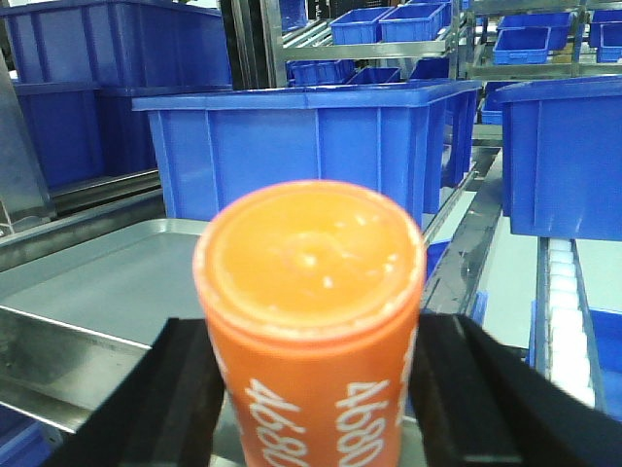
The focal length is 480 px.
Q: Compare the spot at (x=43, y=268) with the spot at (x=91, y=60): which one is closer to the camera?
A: spot at (x=43, y=268)
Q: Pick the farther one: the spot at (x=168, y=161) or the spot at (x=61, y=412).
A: spot at (x=168, y=161)
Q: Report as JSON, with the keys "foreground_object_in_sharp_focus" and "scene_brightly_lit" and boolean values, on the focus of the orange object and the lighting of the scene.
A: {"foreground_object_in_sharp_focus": false, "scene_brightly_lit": true}
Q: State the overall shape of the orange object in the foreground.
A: Cylindrical, with a rounded top edge
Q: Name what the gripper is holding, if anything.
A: An orange cylindrical object with printed text
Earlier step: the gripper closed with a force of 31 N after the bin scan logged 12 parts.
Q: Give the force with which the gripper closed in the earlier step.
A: The gripper closed with a force of 31 N.
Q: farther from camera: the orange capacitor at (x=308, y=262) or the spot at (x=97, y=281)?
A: spot at (x=97, y=281)
